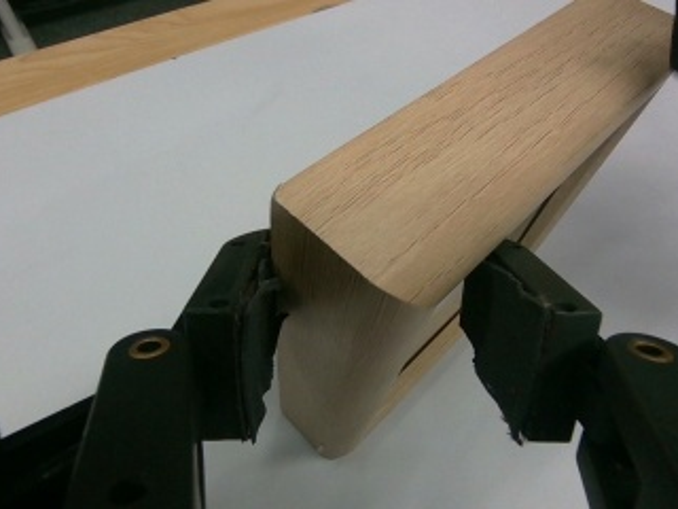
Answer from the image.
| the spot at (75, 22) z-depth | 1.480 meters |
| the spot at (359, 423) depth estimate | 0.118 meters |
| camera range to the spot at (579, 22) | 0.111 meters |
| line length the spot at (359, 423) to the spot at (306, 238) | 0.067 meters |
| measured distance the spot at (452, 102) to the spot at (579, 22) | 0.049 meters |
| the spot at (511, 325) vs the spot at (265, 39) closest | the spot at (511, 325) |
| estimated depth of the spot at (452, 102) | 0.090 meters |
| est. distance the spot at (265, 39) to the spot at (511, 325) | 0.312 meters |
